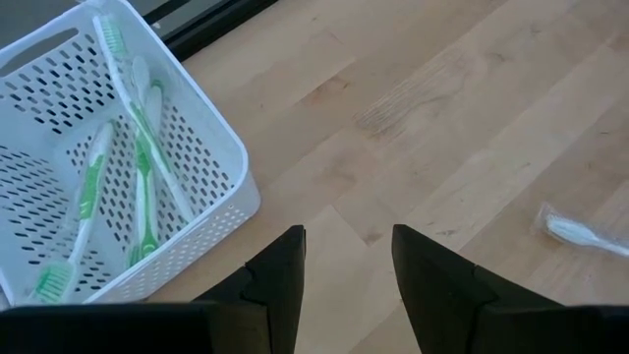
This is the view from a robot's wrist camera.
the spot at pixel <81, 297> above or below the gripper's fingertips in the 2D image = below
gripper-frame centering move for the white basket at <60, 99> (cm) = left: 22.5, then up: 2.9
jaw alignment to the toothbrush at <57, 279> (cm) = left: 15.2, then down: 5.4
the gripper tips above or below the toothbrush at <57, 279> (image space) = above
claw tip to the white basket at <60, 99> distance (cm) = 28.5
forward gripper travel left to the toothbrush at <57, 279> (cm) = 4.6
